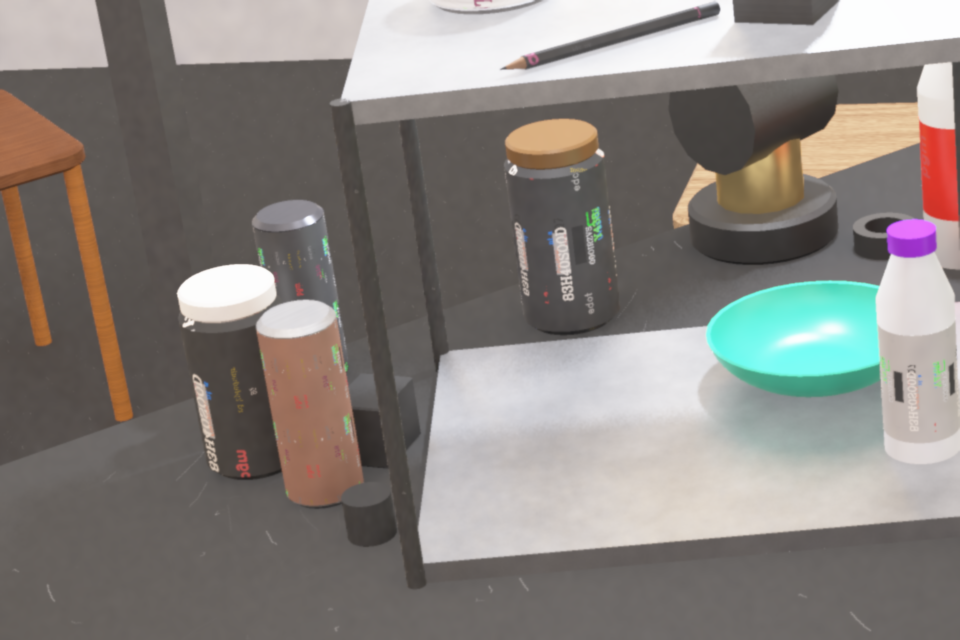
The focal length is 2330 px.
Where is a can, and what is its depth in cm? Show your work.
Position in the image: (309, 402)
Edge pixels: (292, 301), (329, 507)
Apparent size = √((329 - 292)² + (507 - 301)²) = 209 px
True size ≈ 14.1 cm
Depth = focal length · true size / apparent size = 2330 · 14.1 / 209 = 157.2 cm
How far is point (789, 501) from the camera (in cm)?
146.8
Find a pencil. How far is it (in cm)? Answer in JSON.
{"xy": [614, 36], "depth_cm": 135.6}
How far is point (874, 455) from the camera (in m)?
1.51
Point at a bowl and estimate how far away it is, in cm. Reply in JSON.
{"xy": [801, 338], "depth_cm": 166.3}
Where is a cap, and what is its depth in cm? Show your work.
Position in the image: (369, 514)
Edge pixels: (364, 483), (374, 545)
Apparent size = √((374 - 364)² + (545 - 483)²) = 63 px
True size ≈ 4.2 cm
Depth = focal length · true size / apparent size = 2330 · 4.2 / 63 = 155.3 cm
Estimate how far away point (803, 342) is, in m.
1.66
